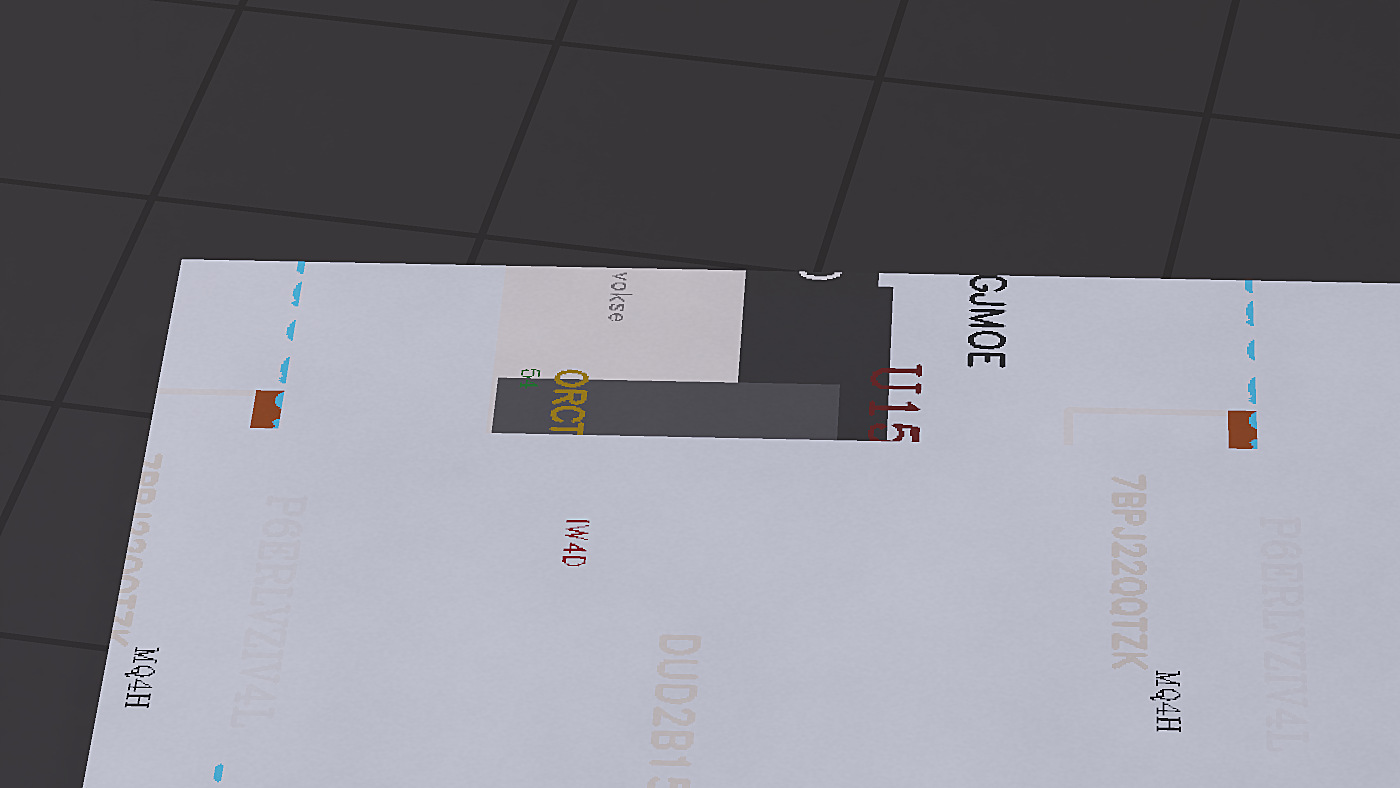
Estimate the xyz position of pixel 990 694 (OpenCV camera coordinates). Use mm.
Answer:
(40, 41, 869)

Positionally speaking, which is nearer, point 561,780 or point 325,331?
point 561,780

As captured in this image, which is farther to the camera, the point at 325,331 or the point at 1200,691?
the point at 325,331

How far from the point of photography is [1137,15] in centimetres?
101.9

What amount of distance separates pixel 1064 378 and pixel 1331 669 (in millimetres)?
73

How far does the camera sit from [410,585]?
88.9cm

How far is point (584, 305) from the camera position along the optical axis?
0.939 m

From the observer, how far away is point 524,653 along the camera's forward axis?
877 mm

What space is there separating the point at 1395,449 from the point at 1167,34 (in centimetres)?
12.6

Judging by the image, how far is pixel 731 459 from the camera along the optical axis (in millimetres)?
910

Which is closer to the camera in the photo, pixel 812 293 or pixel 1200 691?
pixel 1200 691

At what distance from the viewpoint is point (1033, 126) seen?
3.266ft

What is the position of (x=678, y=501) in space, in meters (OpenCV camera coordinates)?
(-0.003, 0.015, 0.903)

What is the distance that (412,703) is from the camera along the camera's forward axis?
86.9 centimetres

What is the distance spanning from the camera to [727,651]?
34.54 inches

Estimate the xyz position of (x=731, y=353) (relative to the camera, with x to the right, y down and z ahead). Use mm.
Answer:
(5, -6, 930)

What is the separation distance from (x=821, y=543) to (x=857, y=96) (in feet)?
0.417

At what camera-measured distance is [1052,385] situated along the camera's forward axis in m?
0.923

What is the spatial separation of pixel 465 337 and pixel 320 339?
0.021 m

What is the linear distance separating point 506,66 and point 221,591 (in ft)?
0.490

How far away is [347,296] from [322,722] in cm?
9.5
